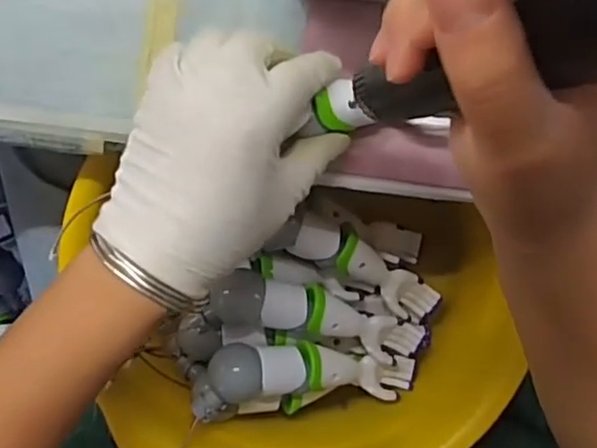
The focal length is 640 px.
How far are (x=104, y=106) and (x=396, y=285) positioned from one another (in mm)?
238

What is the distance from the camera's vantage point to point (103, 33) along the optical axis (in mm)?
329

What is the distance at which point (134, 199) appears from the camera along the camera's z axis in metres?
0.286

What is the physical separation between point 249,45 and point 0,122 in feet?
0.472

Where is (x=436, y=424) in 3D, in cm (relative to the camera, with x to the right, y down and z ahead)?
(9.1, 13.1, 43.5)

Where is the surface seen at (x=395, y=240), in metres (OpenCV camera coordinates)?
(0.072, 0.010, 0.483)

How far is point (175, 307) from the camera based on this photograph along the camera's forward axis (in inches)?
11.66

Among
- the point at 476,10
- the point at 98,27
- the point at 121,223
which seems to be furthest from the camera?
the point at 98,27

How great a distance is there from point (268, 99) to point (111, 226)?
92 millimetres

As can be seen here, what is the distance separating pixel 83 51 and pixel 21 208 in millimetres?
178

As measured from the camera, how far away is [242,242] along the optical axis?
0.955ft

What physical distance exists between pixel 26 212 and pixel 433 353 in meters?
0.313

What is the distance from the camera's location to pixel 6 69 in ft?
1.074

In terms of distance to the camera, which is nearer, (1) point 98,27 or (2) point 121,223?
(2) point 121,223

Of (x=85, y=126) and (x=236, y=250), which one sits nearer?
(x=236, y=250)

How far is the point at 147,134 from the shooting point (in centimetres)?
28.8

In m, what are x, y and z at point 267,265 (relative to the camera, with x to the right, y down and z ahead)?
(-0.021, 0.026, 0.436)

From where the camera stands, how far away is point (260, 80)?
0.279 m

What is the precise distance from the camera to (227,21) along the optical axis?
0.335 m

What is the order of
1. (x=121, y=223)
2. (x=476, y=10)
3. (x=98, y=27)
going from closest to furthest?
(x=476, y=10)
(x=121, y=223)
(x=98, y=27)

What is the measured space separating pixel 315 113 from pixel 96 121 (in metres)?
0.116

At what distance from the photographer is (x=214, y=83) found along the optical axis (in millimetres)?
271

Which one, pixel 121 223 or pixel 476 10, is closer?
pixel 476 10
